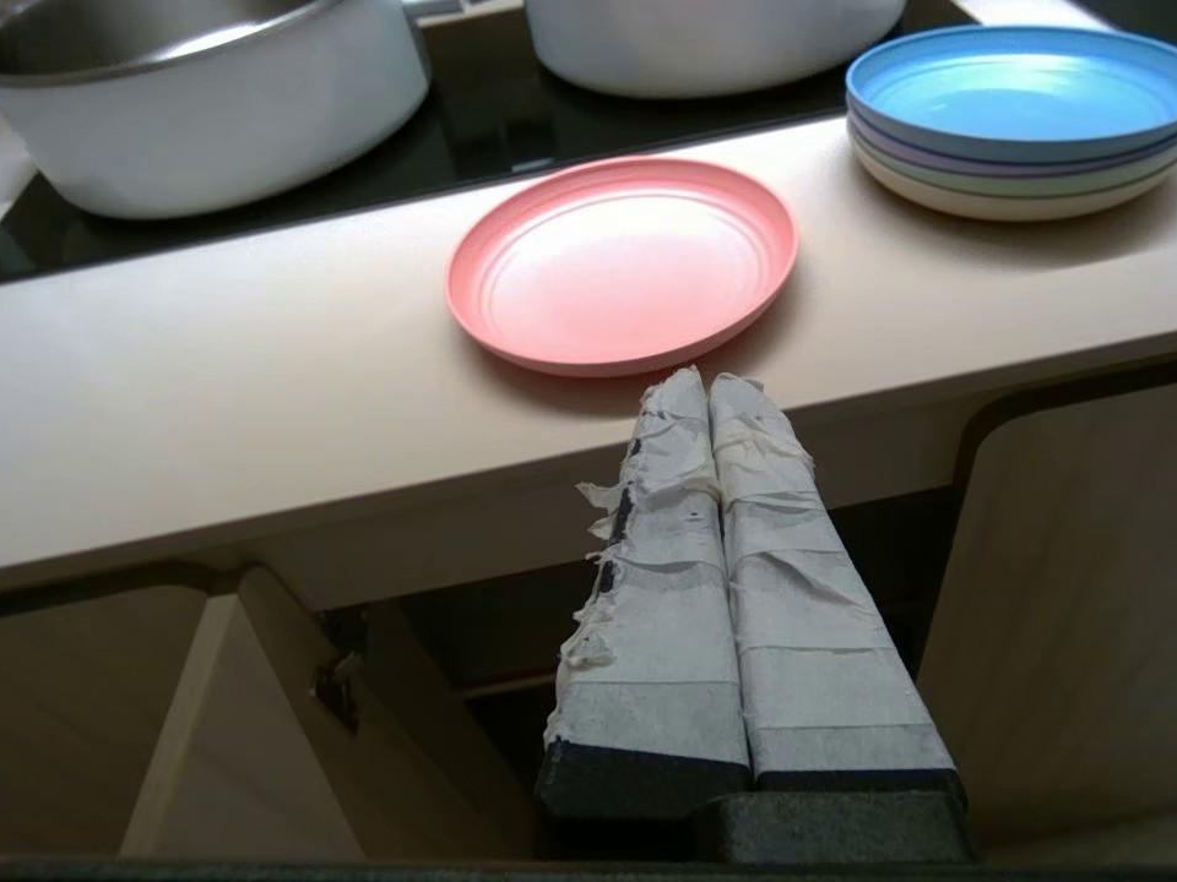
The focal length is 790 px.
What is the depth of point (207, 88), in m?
0.49
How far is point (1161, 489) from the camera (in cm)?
46.2
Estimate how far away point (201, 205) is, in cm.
55.2
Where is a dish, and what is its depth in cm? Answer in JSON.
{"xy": [623, 260], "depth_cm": 46.2}
